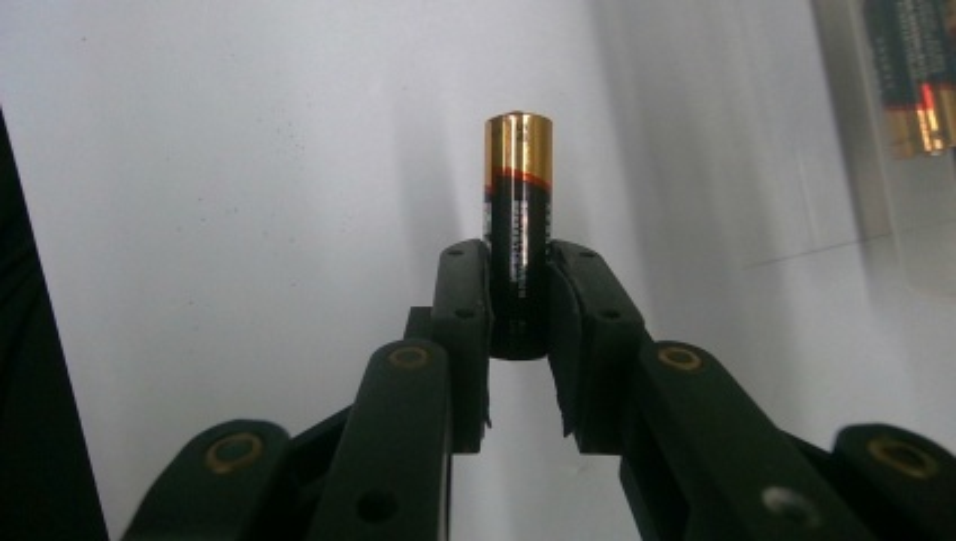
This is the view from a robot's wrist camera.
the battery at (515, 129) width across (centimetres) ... 1.3
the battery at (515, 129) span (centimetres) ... 4.8
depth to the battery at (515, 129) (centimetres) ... 9.2
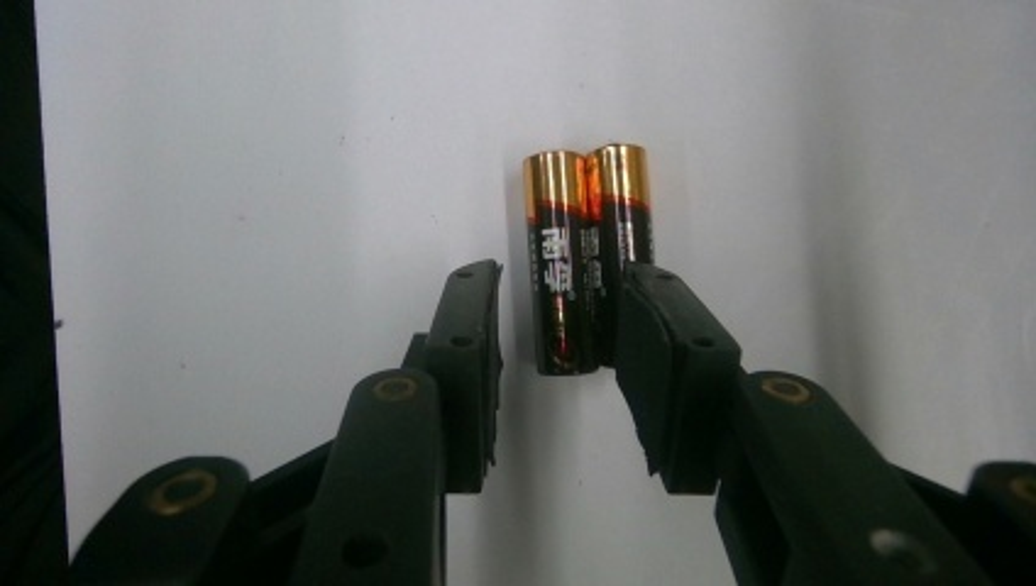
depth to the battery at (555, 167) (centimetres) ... 11.8
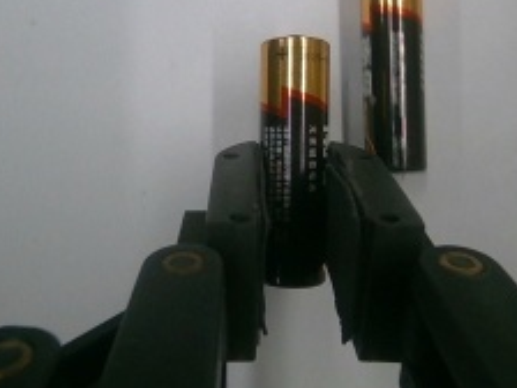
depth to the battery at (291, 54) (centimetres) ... 9.7
